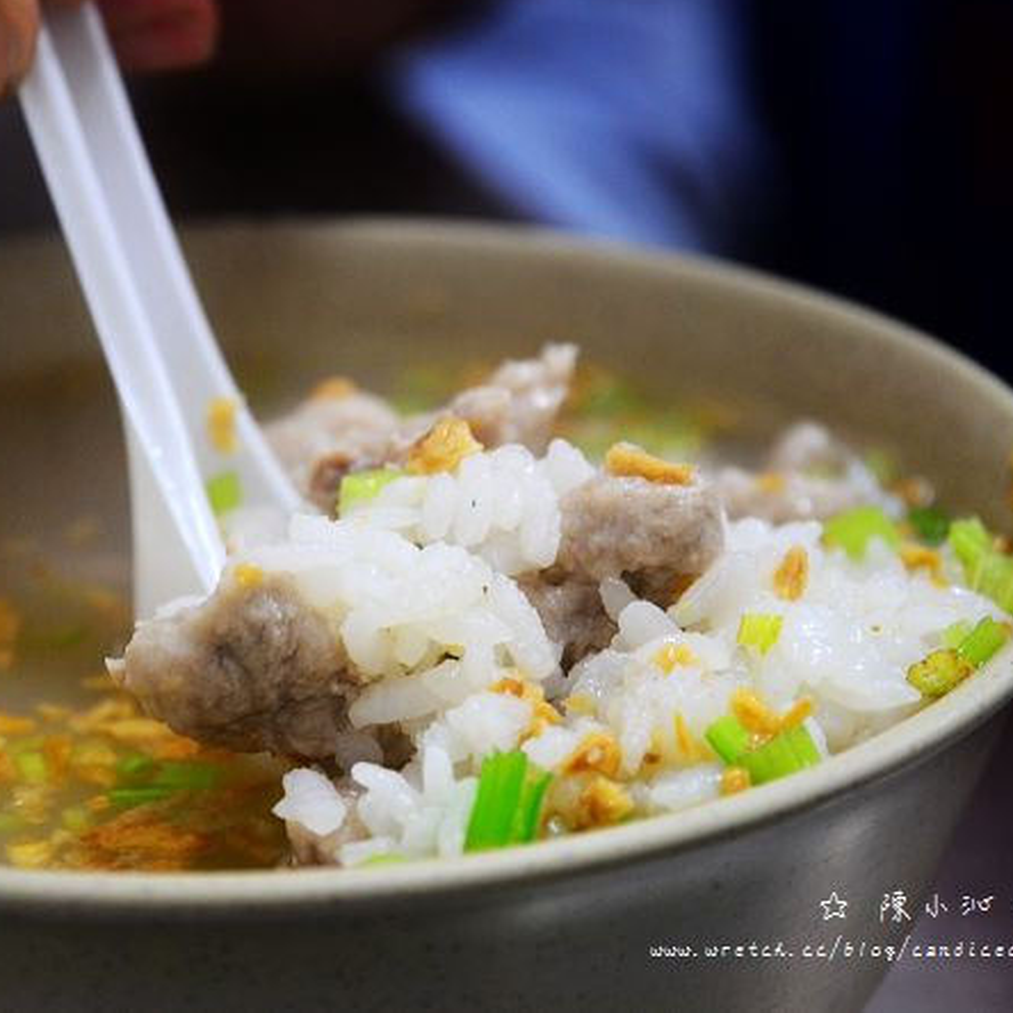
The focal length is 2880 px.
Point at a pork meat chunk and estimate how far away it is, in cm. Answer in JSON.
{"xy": [391, 436], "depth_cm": 34.9}
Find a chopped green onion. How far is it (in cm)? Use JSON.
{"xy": [505, 804], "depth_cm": 28.9}
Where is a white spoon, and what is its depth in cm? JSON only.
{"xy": [140, 311], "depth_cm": 37.2}
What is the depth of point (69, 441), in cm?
41.4
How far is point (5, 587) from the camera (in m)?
0.375
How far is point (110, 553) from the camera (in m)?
0.382
